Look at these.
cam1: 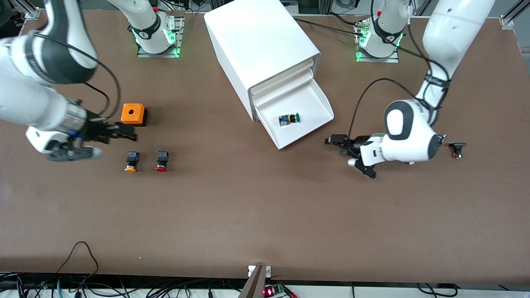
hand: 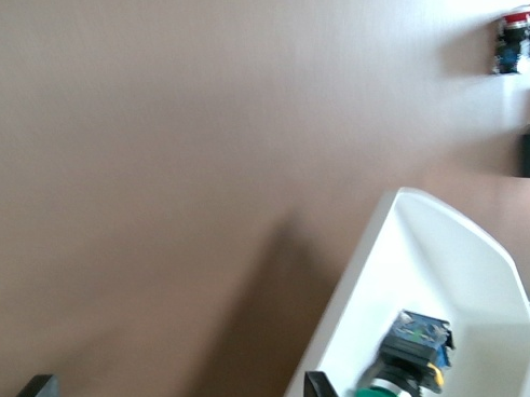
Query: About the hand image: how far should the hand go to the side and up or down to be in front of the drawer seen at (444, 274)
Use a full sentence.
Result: Centering the claw on the drawer seen at (444, 274) means moving it 21.0 cm to the right and 0.3 cm up.
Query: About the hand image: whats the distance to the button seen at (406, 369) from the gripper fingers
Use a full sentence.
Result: The gap from the gripper tips to the button seen at (406, 369) is around 21.1 cm.
